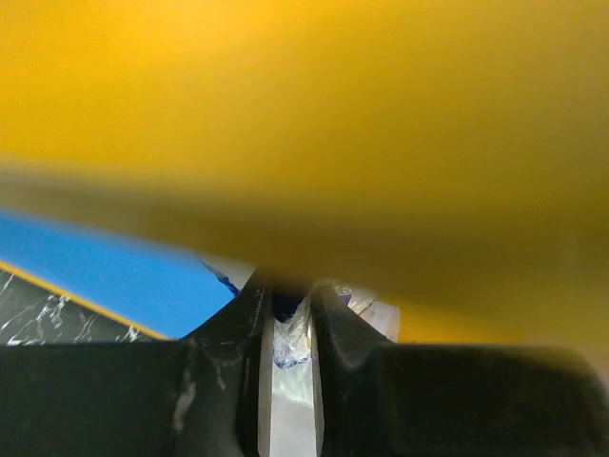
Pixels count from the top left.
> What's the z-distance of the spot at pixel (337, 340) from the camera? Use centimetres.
7.9
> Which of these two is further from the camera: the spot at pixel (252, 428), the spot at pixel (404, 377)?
spot at pixel (252, 428)
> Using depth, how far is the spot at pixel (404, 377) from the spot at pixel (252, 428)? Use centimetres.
4.6
